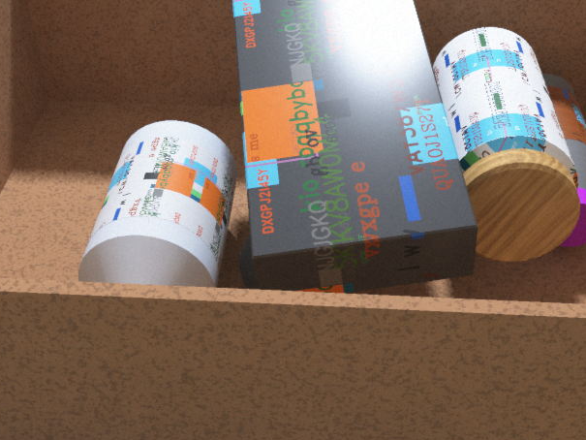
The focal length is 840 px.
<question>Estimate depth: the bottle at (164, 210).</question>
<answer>15.1 inches</answer>
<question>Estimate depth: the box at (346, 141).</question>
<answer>14.5 inches</answer>
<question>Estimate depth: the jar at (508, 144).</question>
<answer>14.9 inches</answer>
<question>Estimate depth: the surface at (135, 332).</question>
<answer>10.9 inches</answer>
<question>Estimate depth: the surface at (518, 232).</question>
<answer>15.2 inches</answer>
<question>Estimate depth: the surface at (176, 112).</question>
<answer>22.0 inches</answer>
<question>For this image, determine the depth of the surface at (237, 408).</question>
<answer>11.8 inches</answer>
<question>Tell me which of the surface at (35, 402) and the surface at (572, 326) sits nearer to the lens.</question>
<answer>The surface at (572, 326)</answer>
